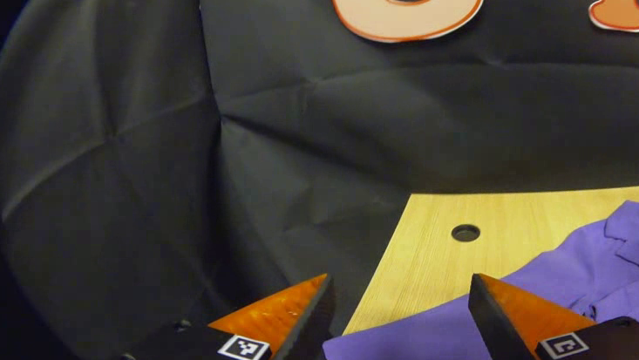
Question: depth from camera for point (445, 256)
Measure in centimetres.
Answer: roughly 43.1 centimetres

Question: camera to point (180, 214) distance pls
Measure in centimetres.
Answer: roughly 58.5 centimetres

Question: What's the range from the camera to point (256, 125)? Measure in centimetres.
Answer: roughly 66.9 centimetres

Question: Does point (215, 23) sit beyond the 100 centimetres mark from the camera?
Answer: no

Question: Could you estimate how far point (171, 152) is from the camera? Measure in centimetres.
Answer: roughly 55.0 centimetres

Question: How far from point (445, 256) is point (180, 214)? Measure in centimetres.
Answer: roughly 56.4 centimetres

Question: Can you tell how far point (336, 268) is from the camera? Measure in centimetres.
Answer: roughly 76.2 centimetres

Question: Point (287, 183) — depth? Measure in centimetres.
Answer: roughly 72.4 centimetres

